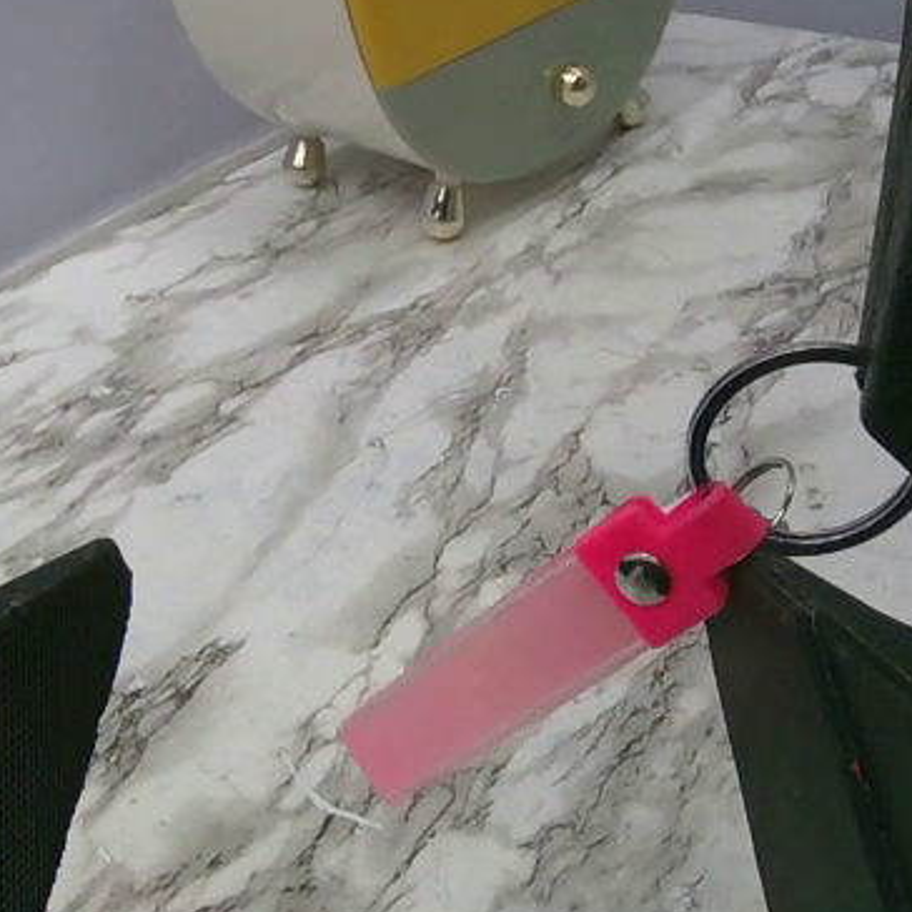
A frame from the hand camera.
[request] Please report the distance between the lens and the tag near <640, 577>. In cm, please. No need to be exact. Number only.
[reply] 13
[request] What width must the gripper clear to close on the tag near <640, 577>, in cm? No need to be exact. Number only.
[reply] 2
